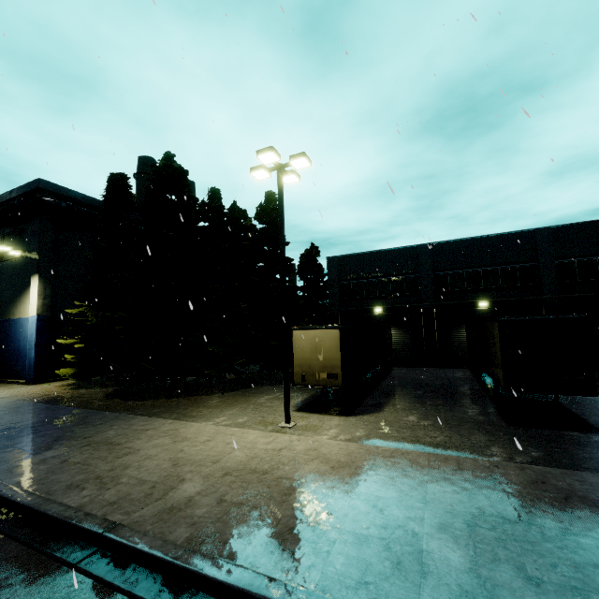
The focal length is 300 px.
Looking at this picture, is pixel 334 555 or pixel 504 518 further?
pixel 504 518

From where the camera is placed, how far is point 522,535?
466 cm

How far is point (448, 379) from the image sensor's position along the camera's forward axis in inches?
739

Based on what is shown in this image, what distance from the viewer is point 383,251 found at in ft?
86.7

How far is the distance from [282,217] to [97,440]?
983cm

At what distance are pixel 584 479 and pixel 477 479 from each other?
2.13 metres

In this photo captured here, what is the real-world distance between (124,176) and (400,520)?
93.9ft

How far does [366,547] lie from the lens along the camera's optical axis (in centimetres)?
453

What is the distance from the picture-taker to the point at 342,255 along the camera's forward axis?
2797 centimetres

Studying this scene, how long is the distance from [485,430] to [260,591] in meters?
8.86

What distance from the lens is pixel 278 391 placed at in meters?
16.9

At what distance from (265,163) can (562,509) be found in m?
12.3

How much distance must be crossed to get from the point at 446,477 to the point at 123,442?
9.20 meters

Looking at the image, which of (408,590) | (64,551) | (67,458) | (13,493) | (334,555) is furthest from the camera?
(67,458)

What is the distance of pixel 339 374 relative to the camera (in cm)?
1191

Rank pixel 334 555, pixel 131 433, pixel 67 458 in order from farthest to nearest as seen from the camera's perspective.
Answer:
pixel 131 433 → pixel 67 458 → pixel 334 555

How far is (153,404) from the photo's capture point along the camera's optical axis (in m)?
14.9

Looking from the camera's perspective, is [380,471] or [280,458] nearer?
[380,471]

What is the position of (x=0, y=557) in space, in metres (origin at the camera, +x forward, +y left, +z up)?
(4.98, 4.97, -4.29)

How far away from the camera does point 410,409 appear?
1244 cm

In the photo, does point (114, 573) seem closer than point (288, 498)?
Yes

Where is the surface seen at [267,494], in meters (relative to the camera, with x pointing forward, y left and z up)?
(6.09, 0.66, -3.97)

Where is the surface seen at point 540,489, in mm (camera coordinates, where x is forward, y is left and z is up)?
(5902, -4750, -3754)
